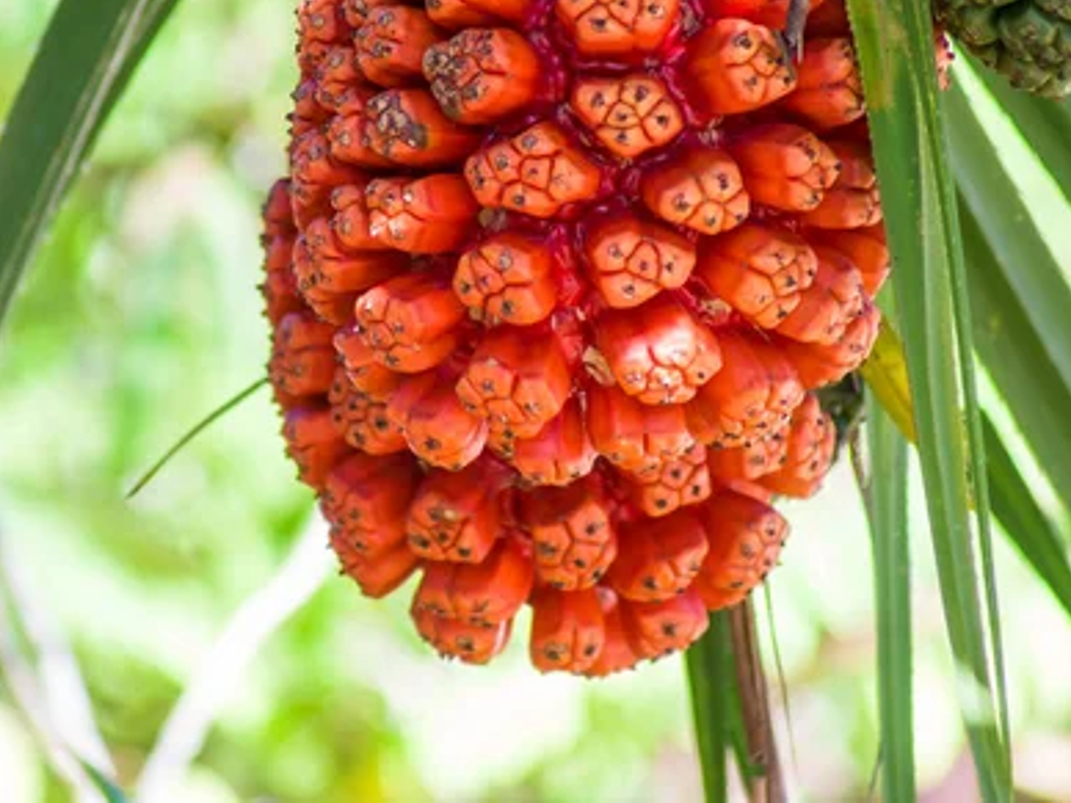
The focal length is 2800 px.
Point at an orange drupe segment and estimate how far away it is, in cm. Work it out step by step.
Pixel: (534, 172)
Edges: (465, 175), (600, 169)
Size in pixels = √((600 - 465)² + (175 - 169)²) = 135 px
Physical size ≈ 2.9 cm
Depth = focal length · physical size / size in pixels = 2800 · 2.9 / 135 = 60.1 cm
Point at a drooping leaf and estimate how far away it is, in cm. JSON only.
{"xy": [1017, 531], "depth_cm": 74.8}
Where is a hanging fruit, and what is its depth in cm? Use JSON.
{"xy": [572, 224], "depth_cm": 62.5}
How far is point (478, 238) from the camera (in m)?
0.627
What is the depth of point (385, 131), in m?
0.622
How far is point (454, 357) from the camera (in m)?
0.636
